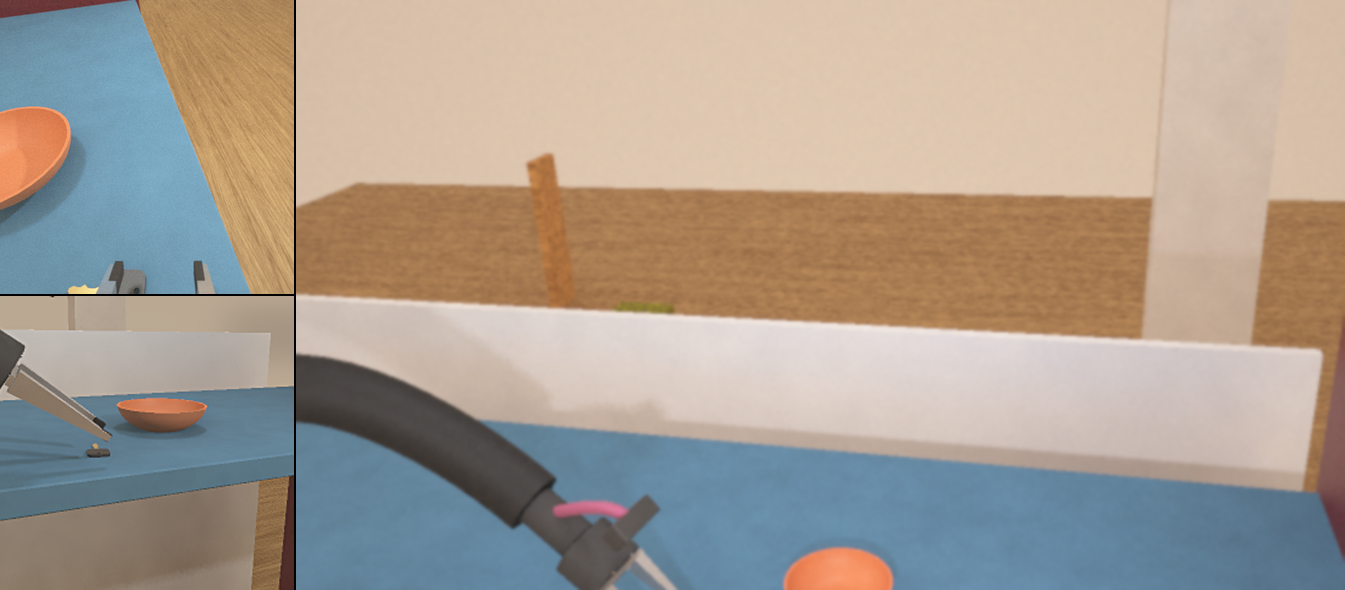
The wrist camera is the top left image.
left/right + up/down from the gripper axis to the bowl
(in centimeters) 16.0 centimeters left, 3.7 centimeters up.
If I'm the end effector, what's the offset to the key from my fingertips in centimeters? 2.3 centimeters left, 2.7 centimeters down, 1.3 centimeters forward.
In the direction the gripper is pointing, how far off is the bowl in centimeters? Around 12.3 centimeters.
